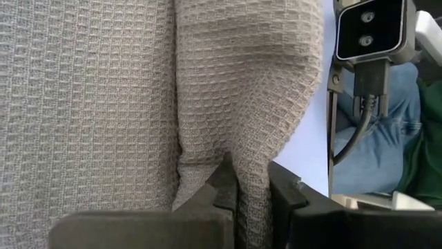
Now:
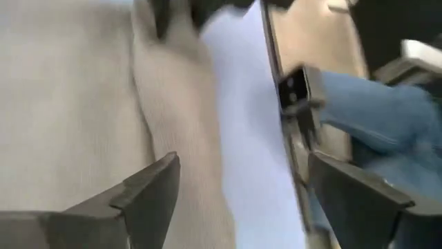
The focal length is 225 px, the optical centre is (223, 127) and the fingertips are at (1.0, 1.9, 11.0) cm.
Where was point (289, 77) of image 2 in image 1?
[368, 9]
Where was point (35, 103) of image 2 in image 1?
out of view
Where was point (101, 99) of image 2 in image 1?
out of view
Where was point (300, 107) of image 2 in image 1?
[369, 57]
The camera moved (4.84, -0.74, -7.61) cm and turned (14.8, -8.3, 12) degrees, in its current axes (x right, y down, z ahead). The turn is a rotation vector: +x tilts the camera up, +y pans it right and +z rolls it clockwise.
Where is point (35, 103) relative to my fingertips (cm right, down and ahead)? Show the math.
Same point in image 1: out of view, so can't triangulate
Depth by eye ≈ 16.8 cm
Right of the camera ≈ -14.2 cm
Down from the camera ≈ -1.8 cm
Offset = (right, down, depth) - fingertips = (-14.2, -1.8, 16.8) - (1.0, 1.9, 11.0) = (-15.2, -3.7, 5.8) cm
Is that point where the fingertips would close? no
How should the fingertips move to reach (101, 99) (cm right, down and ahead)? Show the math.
Same point in image 1: out of view, so can't triangulate
Depth by eye ≈ 18.8 cm
Right of the camera = (x - centre x) · depth / focal length = (101 - 223) · 18.8 / 225 = -10.2 cm
Down from the camera = (y - centre y) · depth / focal length = (99 - 127) · 18.8 / 225 = -2.3 cm
Offset = (right, down, depth) - fingertips = (-10.2, -2.3, 18.8) - (1.0, 1.9, 11.0) = (-11.2, -4.2, 7.8) cm
Is that point where the fingertips would close? no
